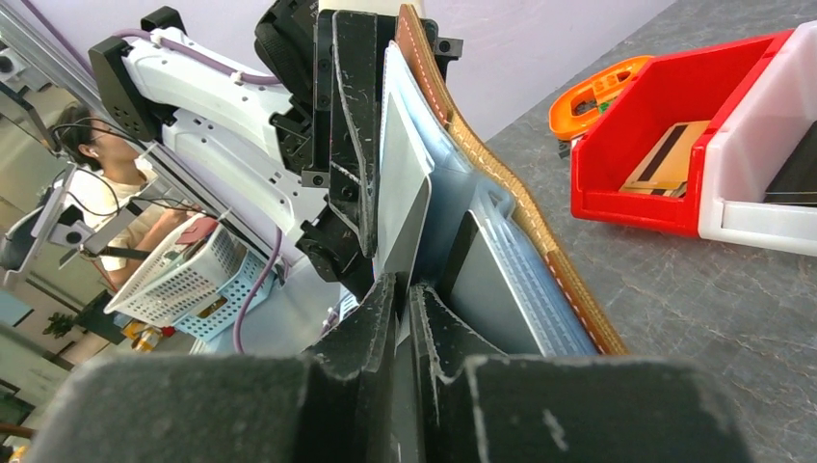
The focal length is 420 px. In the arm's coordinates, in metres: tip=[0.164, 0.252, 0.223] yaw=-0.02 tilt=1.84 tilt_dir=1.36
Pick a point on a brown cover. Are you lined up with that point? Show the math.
Brown cover: at (599, 323)
Where the gripper would land if lowered vertically: (401, 279)
Error right in the picture ≈ 0.052 m
Error up in the picture ≈ -0.048 m
Picture right, in the arm's axes = (cos(yaw), sin(yaw)) = (cos(-0.02), sin(-0.02)) = (1.000, -0.020)
Picture up, in the arm's axes = (-sin(yaw), cos(yaw)) = (0.020, 1.000)
Move = error right × picture right + error up × picture up = 0.052 × (1.000, -0.020) + (-0.048) × (0.020, 1.000) = (0.051, -0.049) m
New position = tip + move = (0.164, 0.252) + (0.051, -0.049) = (0.215, 0.203) m
Distance to move = √(0.051² + (-0.049)²) = 0.071 m
Lined up (within 0.02 m)? 0.071 ≥ 0.02, so no
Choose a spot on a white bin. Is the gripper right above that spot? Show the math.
White bin: at (750, 149)
Where the gripper would land if lowered vertically: (401, 279)
Error right in the picture ≈ 0.195 m
Error up in the picture ≈ 0.169 m
Picture right, in the arm's axes = (cos(yaw), sin(yaw)) = (cos(-0.02), sin(-0.02)) = (1.000, -0.020)
Picture up, in the arm's axes = (-sin(yaw), cos(yaw)) = (0.020, 1.000)
Move = error right × picture right + error up × picture up = 0.195 × (1.000, -0.020) + 0.169 × (0.020, 1.000) = (0.198, 0.165) m
New position = tip + move = (0.164, 0.252) + (0.198, 0.165) = (0.362, 0.417) m
Distance to move = √(0.198² + 0.165²) = 0.258 m
Lined up (within 0.02 m)? 0.258 ≥ 0.02, so no
